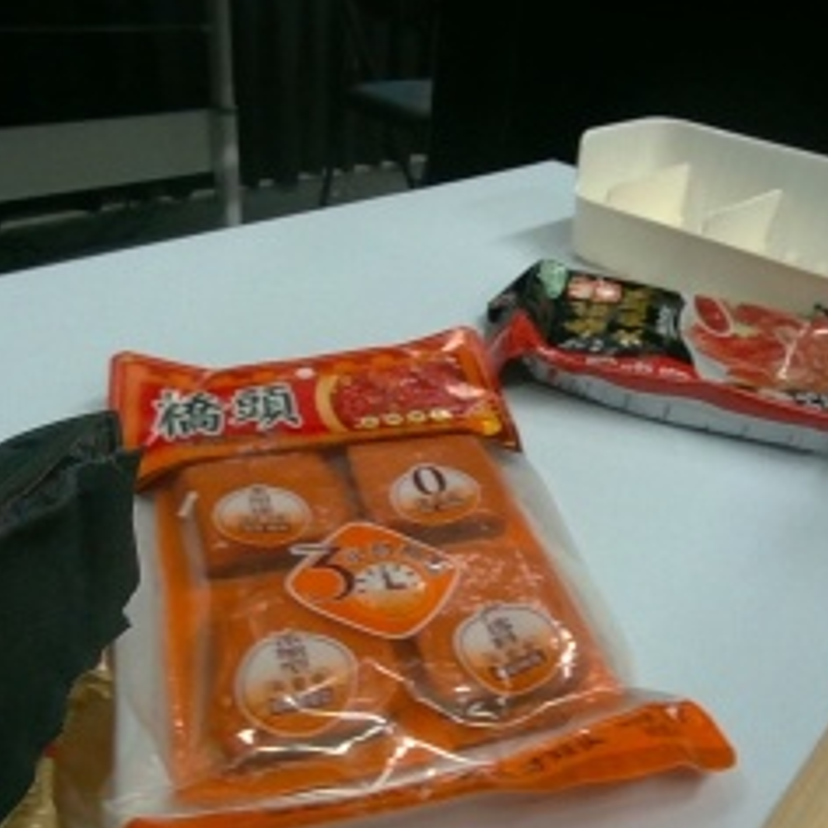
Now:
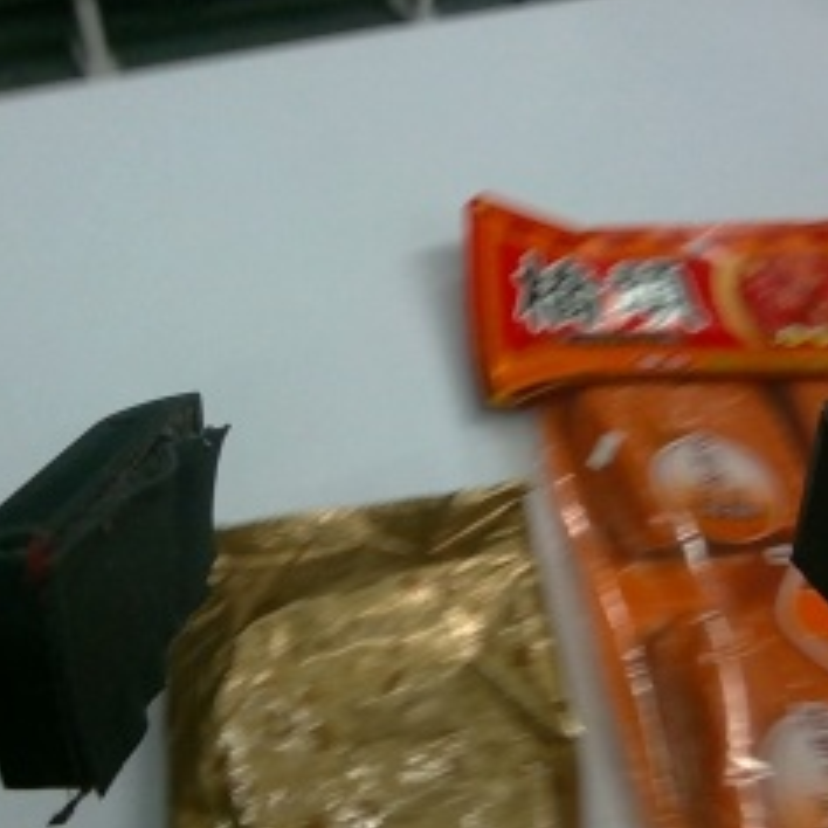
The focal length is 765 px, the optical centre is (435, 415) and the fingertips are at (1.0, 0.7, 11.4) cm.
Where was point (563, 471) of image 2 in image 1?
[164, 528]
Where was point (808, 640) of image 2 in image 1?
[307, 596]
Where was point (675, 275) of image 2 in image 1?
[285, 392]
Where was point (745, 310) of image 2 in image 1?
[336, 409]
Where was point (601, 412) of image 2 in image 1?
[189, 482]
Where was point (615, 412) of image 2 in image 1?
[198, 480]
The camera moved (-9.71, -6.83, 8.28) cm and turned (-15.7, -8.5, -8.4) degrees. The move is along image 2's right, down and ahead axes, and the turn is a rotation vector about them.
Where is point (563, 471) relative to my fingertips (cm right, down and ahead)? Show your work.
Same point in image 1: (164, 528)
Lens distortion: small
Without the rotation = (164, 528) rotated by (15.7, 8.5, 8.4) degrees = (288, 286)
Parallax in x = 288 − 563 = -275 px
Pixels from centre = 288 − 435 = -147 px
Depth = (focal length × move right − pixels from centre × move ahead) ÷ parallax = (765 × (-9.71) − (-147) × 8.28) ÷ (-275) = (-7428.15 − (-1217.16)) ÷ (-275) = -6210.99 ÷ (-275) = 22.6 cm
Right of the camera = (x − centre x) × depth ÷ focal length = (563 − 435) × 22.6 ÷ 765 = 3.8 cm
Down from the camera = (y − centre y) × depth ÷ focal length = (471 − 415) × 22.6 ÷ 765 = 1.7 cm
From the fingertips = (right, down, depth) − fingertips = (3.8, 1.7, 22.6) − (1.0, 0.7, 11.4) = (2.8, 1.0, 11.2) cm
If I closed now, would that point be between the fingertips? no
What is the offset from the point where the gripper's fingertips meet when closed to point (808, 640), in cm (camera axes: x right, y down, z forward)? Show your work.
Same point in image 1: (307, 596)
Lens distortion: small
Without the rotation = (307, 596) rotated by (15.7, 8.5, 8.4) degrees = (415, 371)
Parallax in x = 415 − 808 = -393 px
Pixels from centre = 415 − 435 = -20 px
Depth = (focal length × move right − pixels from centre × move ahead) ÷ parallax = (765 × (-9.71) − (-20) × 8.28) ÷ (-393) = (-7428.15 − (-165.6)) ÷ (-393) = -7262.55 ÷ (-393) = 18.5 cm
Right of the camera = (x − centre x) × depth ÷ focal length = (808 − 435) × 18.5 ÷ 765 = 9.0 cm
Down from the camera = (y − centre y) × depth ÷ focal length = (640 − 415) × 18.5 ÷ 765 = 5.4 cm
From the fingertips = (right, down, depth) − fingertips = (9.0, 5.4, 18.5) − (1.0, 0.7, 11.4) = (8.0, 4.7, 7.1) cm
If I closed now, would that point be between the fingertips? no
